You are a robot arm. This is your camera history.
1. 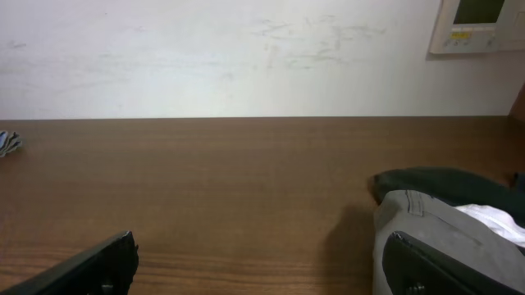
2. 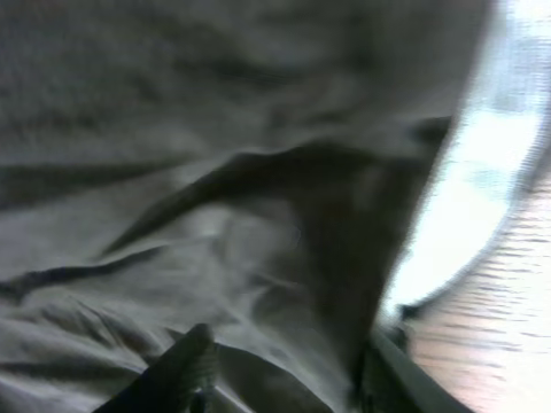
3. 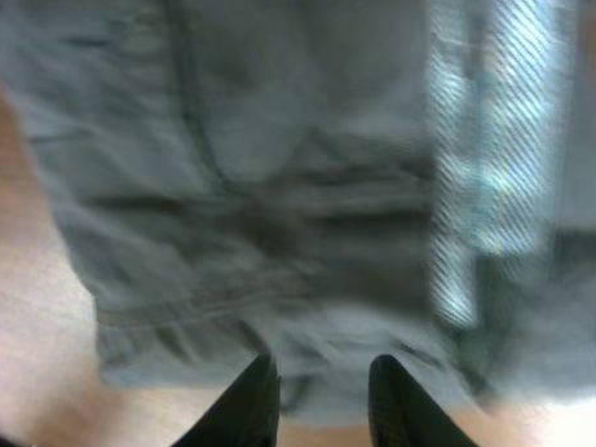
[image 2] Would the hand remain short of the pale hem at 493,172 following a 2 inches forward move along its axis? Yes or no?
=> No
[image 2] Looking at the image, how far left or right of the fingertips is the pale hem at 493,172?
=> Right 2 inches
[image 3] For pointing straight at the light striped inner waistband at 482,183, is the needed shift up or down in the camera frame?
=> Up
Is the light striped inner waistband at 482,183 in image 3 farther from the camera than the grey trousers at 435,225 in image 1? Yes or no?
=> No
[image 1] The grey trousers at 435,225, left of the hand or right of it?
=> Right
